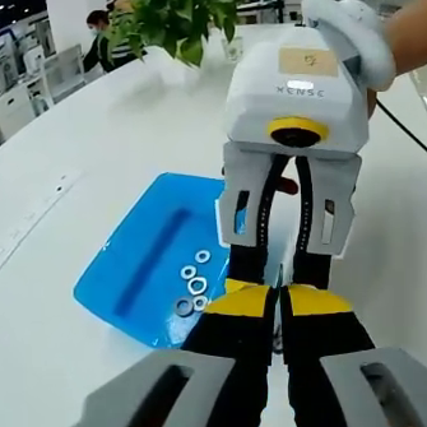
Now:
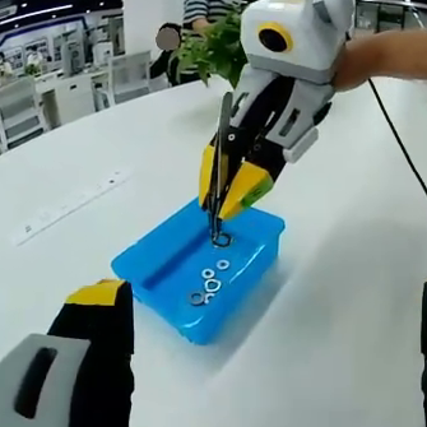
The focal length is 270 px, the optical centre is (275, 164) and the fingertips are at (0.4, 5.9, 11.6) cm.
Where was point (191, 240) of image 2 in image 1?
[161, 232]
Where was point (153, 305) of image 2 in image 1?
[132, 330]
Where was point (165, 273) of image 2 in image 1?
[139, 283]
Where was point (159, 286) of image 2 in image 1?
[136, 302]
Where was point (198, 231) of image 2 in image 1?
[165, 219]
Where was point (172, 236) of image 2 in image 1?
[139, 233]
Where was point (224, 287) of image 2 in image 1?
[212, 284]
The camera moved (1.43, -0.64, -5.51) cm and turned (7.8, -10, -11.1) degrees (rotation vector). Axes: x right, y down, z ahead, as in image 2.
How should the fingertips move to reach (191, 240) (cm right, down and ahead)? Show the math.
Match in image 1: (161, 232)
Lens distortion: too large to triangulate
Estimated depth ≈ 32.9 cm
Right of the camera ≈ -10.9 cm
Down from the camera ≈ 9.8 cm
Offset = (right, down, depth) - fingertips = (-10.9, 9.8, 32.9) - (0.4, 5.9, 11.6) = (-11.3, 3.9, 21.3) cm
Between the fingers? no
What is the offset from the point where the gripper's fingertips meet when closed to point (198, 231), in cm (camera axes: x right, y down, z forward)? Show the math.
Match in image 1: (165, 219)
Lens distortion: too large to triangulate
Estimated depth ≈ 34.0 cm
Right of the camera ≈ -10.3 cm
Down from the camera ≈ 8.8 cm
Offset = (right, down, depth) - fingertips = (-10.3, 8.8, 34.0) - (0.4, 5.9, 11.6) = (-10.7, 2.9, 22.4) cm
Between the fingers? no
